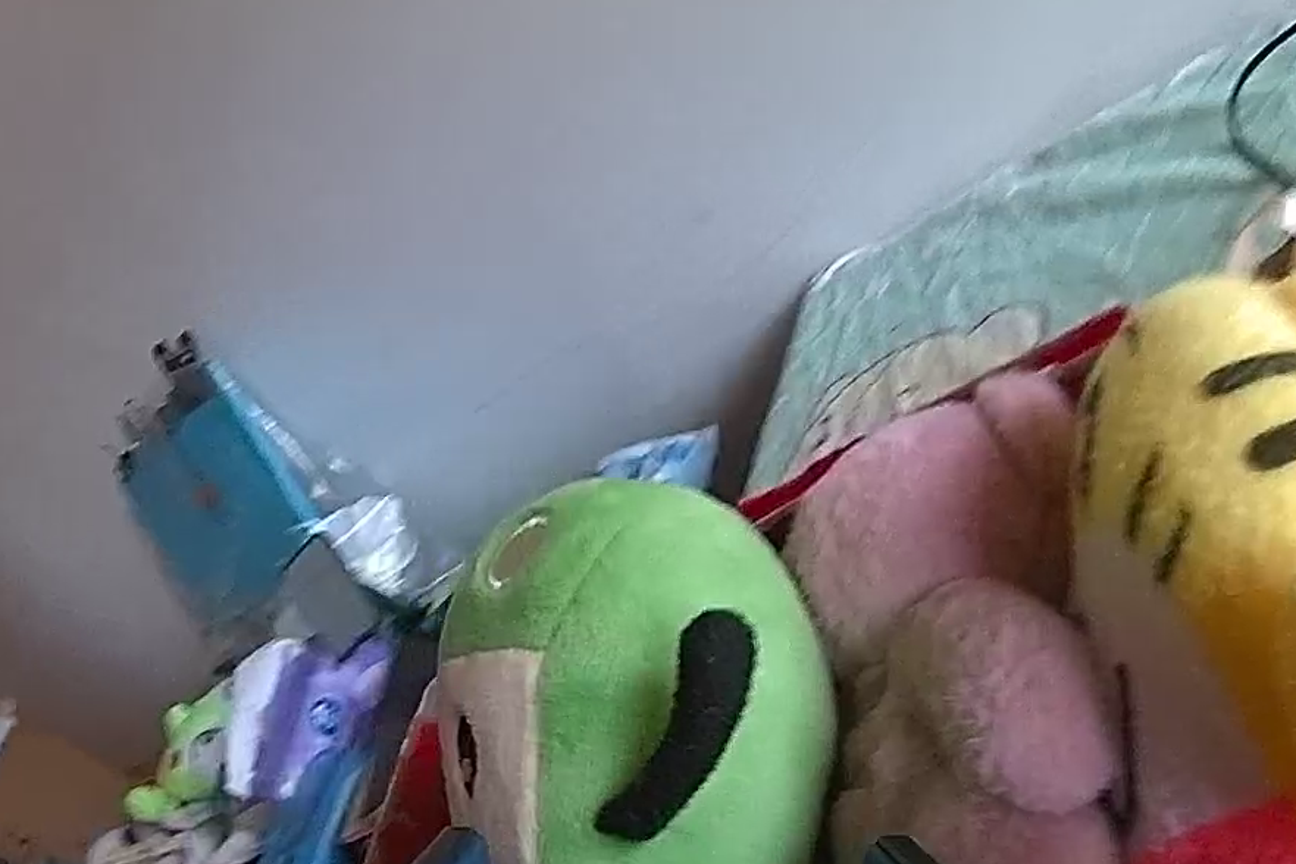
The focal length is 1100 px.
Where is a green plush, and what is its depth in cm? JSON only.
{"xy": [638, 716], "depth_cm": 17.2}
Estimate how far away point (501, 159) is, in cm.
64.2
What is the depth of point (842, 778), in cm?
19.4
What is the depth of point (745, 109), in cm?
58.1
